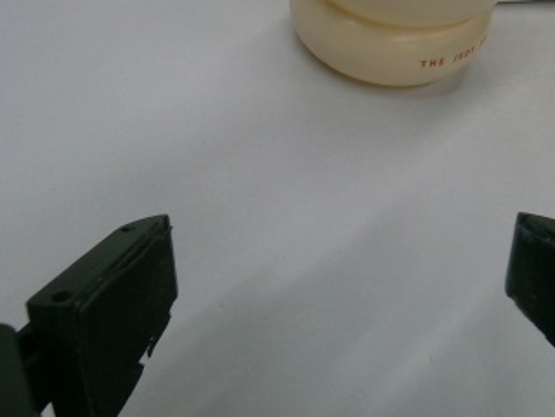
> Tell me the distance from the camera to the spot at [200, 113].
18 centimeters
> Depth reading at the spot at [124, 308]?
7 centimeters
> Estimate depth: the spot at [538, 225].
8 centimeters
